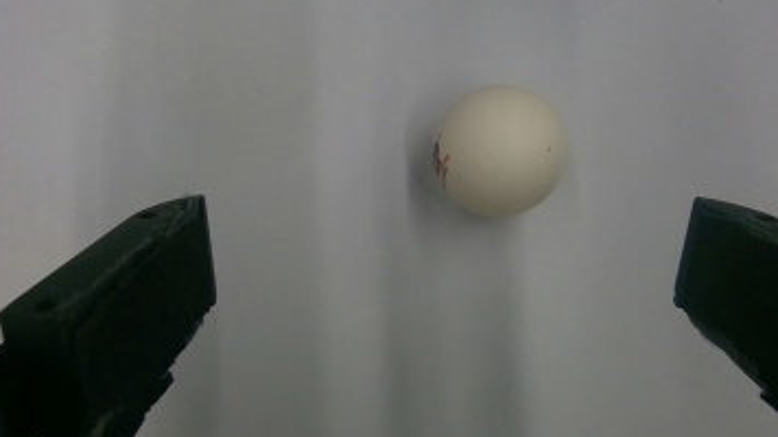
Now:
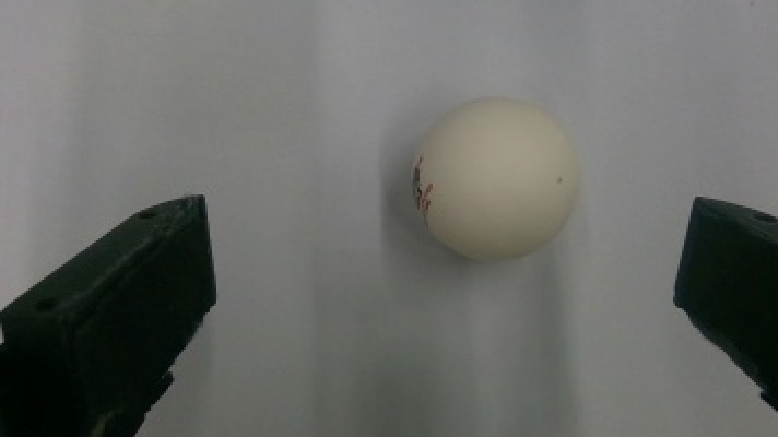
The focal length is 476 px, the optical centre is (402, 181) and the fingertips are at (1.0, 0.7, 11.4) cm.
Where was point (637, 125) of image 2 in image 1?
[623, 110]
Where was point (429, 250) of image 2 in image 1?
[447, 212]
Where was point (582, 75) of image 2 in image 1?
[574, 66]
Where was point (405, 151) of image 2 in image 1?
[424, 131]
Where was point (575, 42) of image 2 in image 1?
[567, 37]
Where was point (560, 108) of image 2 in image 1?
[555, 94]
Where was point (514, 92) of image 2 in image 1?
[516, 81]
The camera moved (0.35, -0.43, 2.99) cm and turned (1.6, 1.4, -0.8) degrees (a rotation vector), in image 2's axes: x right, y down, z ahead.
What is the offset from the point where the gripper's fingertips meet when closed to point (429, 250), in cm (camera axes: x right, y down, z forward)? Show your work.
Match in image 1: (447, 212)
Lens distortion: small
With the camera's turn undone = (447, 212) rotated by (-1.6, -1.4, 0.8) degrees = (435, 226)
Disparity in y = 226 − 250 = -24 px
Pixels from centre = 226 − 181 = 45 px
Depth = (focal length × move down − pixels from centre × move ahead) / disparity = (476 × (-0.43) − 45 × 2.99) / (-24) = (-204.68 − 134.55) / (-24) = -339.23 / (-24) = 14.1 cm
Right of the camera = (x − centre x) × depth / focal length = (429 − 402) × 14.1 / 476 = 0.8 cm
Down from the camera = (y − centre y) × depth / focal length = (250 − 181) × 14.1 / 476 = 2.0 cm
Offset = (right, down, depth) − fingertips = (0.8, 2.0, 14.1) − (1.0, 0.7, 11.4) = (-0.2, 1.3, 2.7) cm
Between the fingers? no
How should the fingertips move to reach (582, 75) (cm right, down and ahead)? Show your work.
Match in image 1: (574, 66)
Lens distortion: small
With the camera's turn undone = (574, 66) rotated by (-1.6, -1.4, 0.8) degrees = (561, 83)
Disparity in x = 561 − 582 = -21 px
Pixels from centre = 561 − 402 = 159 px
Depth = (focal length × move right − pixels from centre × move ahead) / disparity = (476 × 0.35 − 159 × 2.99) / (-21) = (166.6 − 475.41) / (-21) = -308.81 / (-21) = 14.7 cm
Right of the camera = (x − centre x) × depth / focal length = (582 − 402) × 14.7 / 476 = 5.6 cm
Down from the camera = (y − centre y) × depth / focal length = (75 − 181) × 14.7 / 476 = -3.3 cm
Offset = (right, down, depth) − fingertips = (5.6, -3.3, 14.7) − (1.0, 0.7, 11.4) = (4.6, -4.0, 3.3) cm
Between the fingers? no
